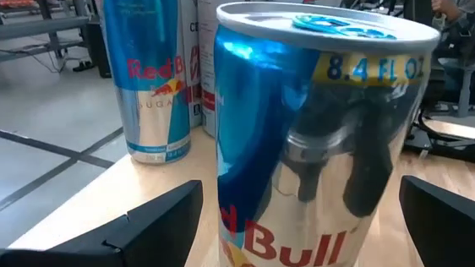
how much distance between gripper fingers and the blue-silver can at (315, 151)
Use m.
The fingertips are 0.053 metres from the blue-silver can at (315, 151).
